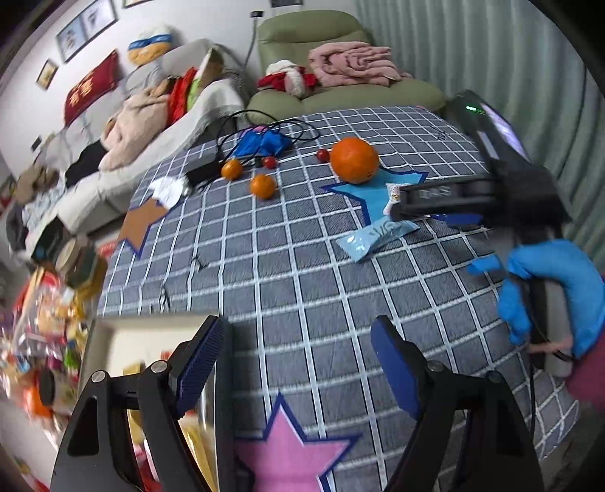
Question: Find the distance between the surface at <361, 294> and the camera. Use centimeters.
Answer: 21.9

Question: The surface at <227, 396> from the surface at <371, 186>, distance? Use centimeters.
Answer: 31.0

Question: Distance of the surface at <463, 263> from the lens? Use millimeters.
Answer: 214

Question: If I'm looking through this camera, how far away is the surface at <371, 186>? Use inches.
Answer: 12.2

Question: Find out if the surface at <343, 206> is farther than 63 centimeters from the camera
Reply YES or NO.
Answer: NO.

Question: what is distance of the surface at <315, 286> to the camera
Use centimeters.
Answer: 23.3

